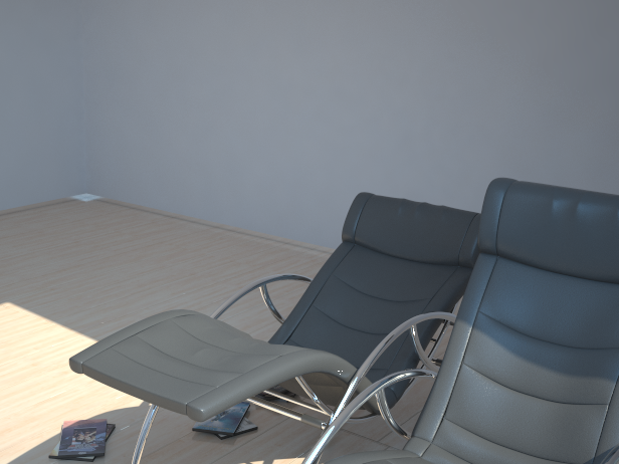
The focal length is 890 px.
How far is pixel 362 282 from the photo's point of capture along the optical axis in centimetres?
419

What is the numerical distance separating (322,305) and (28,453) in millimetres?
1416

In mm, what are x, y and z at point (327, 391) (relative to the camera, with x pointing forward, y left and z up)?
(3523, -68, -621)

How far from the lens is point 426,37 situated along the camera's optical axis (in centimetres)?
599

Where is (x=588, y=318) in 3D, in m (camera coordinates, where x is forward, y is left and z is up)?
(3.10, -0.96, -0.30)

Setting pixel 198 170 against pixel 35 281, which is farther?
pixel 198 170

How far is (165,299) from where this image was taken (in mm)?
5683

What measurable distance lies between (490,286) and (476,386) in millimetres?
376

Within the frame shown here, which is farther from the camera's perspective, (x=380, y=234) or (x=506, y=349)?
(x=380, y=234)

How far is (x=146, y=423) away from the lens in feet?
11.6

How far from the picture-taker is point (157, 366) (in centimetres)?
301

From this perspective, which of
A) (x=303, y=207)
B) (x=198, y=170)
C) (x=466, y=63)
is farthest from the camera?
(x=198, y=170)

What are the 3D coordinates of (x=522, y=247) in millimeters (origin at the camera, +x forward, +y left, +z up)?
(3280, -776, -56)

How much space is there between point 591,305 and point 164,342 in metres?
1.50

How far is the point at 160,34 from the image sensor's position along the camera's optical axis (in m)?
7.43

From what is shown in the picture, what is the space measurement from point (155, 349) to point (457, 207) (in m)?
3.40

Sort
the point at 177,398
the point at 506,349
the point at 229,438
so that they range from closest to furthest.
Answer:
1. the point at 177,398
2. the point at 506,349
3. the point at 229,438

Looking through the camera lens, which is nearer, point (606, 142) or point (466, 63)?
point (606, 142)

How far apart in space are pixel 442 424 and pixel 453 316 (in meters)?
0.80

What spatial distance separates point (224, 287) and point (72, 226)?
2015 millimetres

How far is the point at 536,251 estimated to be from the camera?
3.26m

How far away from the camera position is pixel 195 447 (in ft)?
12.7

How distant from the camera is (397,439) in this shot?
401 centimetres
